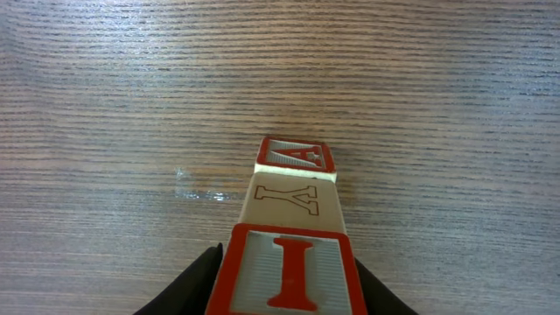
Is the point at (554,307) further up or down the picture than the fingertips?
Down

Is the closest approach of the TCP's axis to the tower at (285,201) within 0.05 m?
Yes

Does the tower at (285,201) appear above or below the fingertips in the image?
Above

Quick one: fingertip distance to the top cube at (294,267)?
3.0 cm

